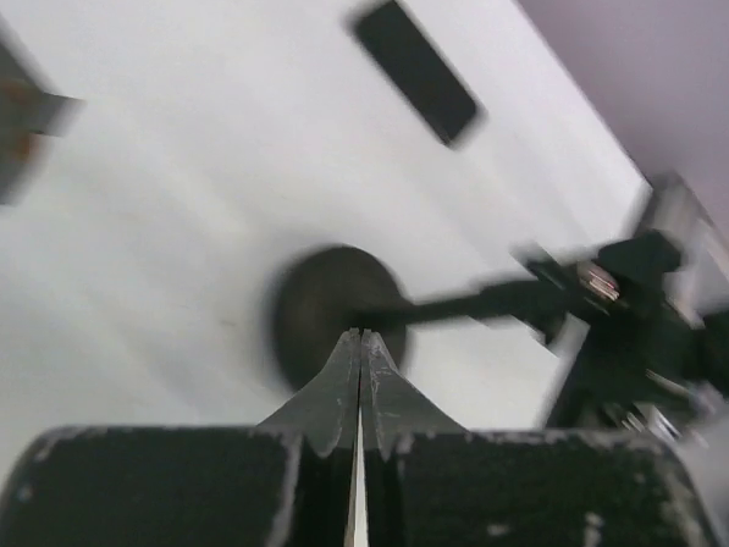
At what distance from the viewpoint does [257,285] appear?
316mm

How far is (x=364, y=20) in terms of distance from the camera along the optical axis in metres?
0.42

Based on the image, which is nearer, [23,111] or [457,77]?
[23,111]

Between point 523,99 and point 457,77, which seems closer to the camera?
point 457,77

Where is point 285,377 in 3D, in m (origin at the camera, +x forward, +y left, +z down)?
(0.306, 0.051, 0.067)

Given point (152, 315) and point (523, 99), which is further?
point (523, 99)

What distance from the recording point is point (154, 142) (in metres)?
0.30

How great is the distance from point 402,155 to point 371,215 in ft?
0.23

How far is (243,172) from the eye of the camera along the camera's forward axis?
0.33 metres

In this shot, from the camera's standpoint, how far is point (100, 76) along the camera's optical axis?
0.979 ft

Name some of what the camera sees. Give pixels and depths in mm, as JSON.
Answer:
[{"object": "phone stand", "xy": [320, 302], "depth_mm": 317}]

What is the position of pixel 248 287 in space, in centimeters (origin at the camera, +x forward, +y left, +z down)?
(31.3, 7.6, 0.9)

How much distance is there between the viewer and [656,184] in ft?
2.21

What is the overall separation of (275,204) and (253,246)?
0.119 ft

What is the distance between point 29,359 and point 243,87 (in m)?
0.23

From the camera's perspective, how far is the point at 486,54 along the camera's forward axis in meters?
0.51

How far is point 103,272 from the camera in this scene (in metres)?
0.27

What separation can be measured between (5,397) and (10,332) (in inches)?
1.27
